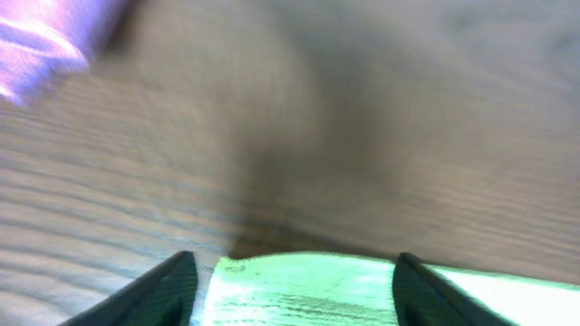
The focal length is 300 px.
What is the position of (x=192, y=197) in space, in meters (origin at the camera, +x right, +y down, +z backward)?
(-0.059, 0.021, -0.176)

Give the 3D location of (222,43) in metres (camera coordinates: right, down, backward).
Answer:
(-0.047, -0.081, -0.199)

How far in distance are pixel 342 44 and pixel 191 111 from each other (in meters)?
0.116

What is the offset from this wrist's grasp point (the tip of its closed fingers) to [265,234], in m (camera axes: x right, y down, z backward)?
(-0.015, 0.009, -0.082)

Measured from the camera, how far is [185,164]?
0.179 meters

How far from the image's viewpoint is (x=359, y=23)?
0.218 metres

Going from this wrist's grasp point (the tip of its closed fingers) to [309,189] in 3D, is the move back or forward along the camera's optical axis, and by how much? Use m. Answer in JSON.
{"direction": "forward", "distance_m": 0.091}

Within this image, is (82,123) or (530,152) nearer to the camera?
(82,123)

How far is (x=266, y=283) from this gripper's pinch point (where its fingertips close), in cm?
8.5

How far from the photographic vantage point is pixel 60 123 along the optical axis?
174 millimetres

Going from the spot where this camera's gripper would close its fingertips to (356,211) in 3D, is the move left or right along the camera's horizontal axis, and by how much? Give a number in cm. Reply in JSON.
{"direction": "right", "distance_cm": 4.2}

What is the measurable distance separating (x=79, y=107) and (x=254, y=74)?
0.357 ft

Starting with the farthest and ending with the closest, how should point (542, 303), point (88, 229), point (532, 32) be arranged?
point (532, 32) → point (542, 303) → point (88, 229)

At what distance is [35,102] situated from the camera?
174 mm

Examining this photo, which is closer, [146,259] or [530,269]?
[146,259]

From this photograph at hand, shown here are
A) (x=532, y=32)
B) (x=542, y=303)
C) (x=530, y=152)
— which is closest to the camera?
(x=542, y=303)

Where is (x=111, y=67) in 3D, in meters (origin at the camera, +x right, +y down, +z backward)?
(-0.115, -0.061, -0.185)

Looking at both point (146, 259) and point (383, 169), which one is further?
point (383, 169)

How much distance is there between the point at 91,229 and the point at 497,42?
1.033 ft

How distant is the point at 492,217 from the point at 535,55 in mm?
142

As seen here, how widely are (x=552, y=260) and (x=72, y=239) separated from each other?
30.4 cm

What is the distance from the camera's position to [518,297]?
19.1cm

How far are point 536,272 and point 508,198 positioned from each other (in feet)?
0.166

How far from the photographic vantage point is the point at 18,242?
0.158 meters

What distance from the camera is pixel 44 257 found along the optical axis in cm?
15.8

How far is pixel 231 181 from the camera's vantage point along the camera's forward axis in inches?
7.11

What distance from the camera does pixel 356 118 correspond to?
0.202m
